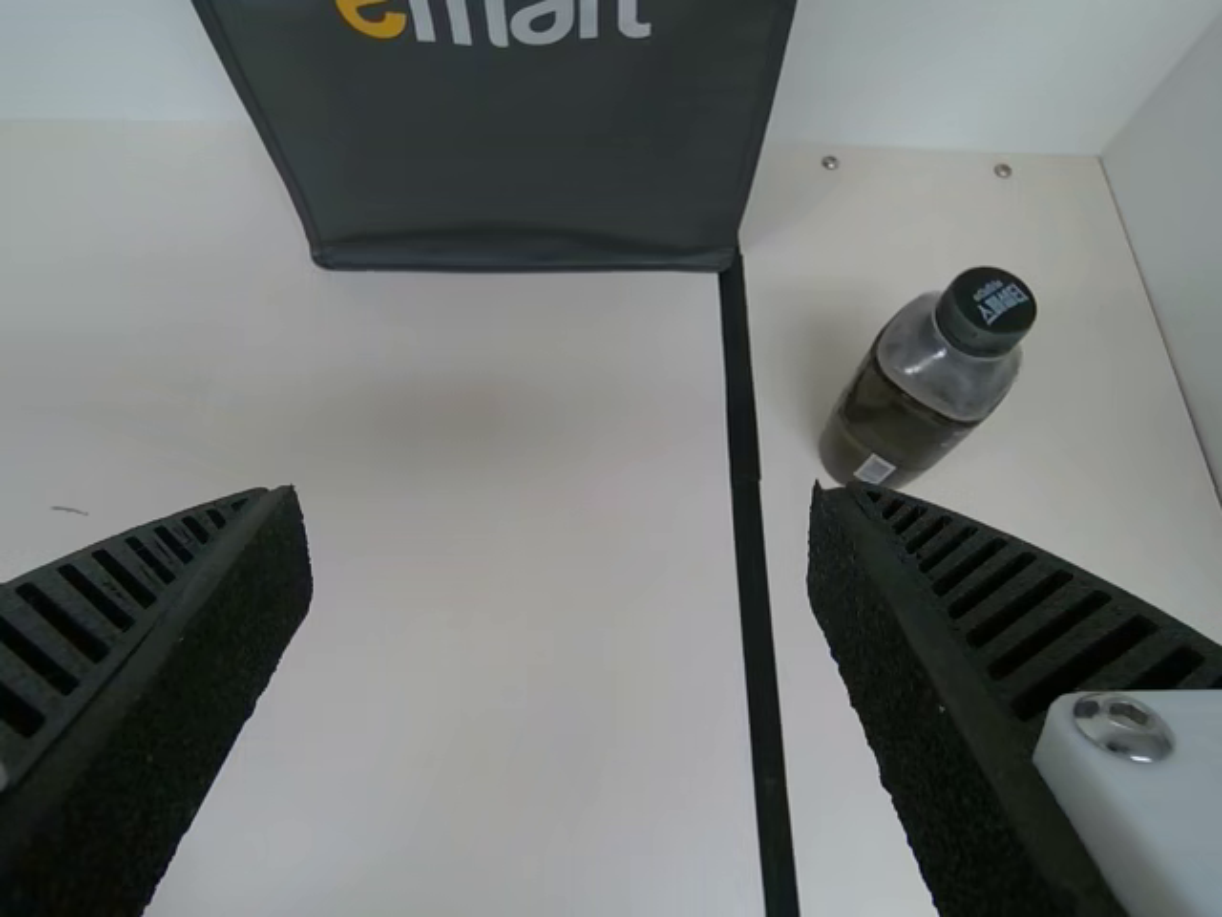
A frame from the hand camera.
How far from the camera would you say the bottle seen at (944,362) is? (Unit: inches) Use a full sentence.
The bottle seen at (944,362) lies at roughly 13.8 inches from the camera.

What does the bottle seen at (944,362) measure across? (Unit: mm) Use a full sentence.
Measured across, the bottle seen at (944,362) comes to 65 millimeters.

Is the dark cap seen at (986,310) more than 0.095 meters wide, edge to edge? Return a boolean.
false

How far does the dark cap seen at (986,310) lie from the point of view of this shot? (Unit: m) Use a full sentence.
From where the picture was taken, the dark cap seen at (986,310) is about 0.330 meters away.

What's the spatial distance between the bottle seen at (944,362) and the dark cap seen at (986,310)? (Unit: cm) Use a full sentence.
Taking depth into account, the bottle seen at (944,362) and the dark cap seen at (986,310) are 3.0 centimeters apart.

